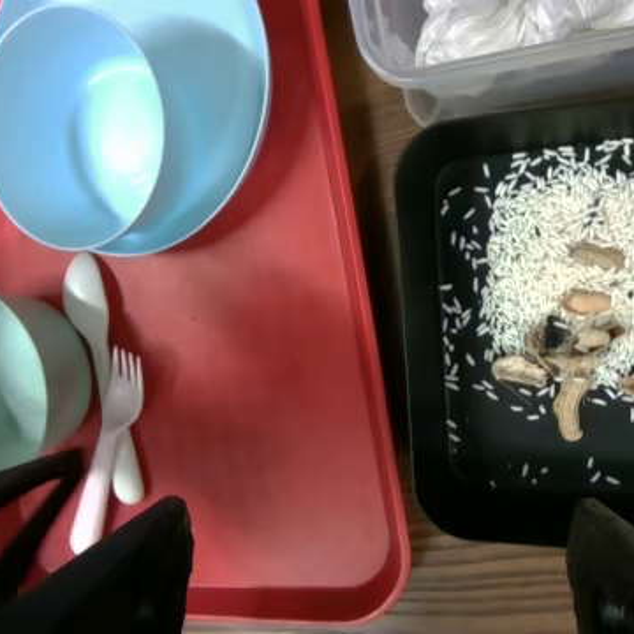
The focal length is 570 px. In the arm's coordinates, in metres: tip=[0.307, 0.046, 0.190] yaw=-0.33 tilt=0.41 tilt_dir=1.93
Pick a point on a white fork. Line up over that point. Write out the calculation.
White fork: pixel (127, 386)
Spot straight below the gripper: (488, 343)
Gap right in the image ≈ -0.211 m
Gap up in the image ≈ -0.035 m
Image right, in the arm's axes = (cos(yaw), sin(yaw)) = (cos(-0.33), sin(-0.33)) = (0.946, -0.324)
Image up, in the arm's axes = (-sin(yaw), cos(yaw)) = (0.324, 0.946)
Move = gap right × image right + gap up × image up = -0.211 × (0.946, -0.324) + (-0.035) × (0.324, 0.946) = (-0.211, 0.035) m
Target = tip + move = (0.307, 0.046) + (-0.211, 0.035) = (0.096, 0.081) m
Length of the move = √((-0.211)² + 0.035²) = 0.214 m
Already lined up (within 0.02 m)? 0.214 ≥ 0.02, so no
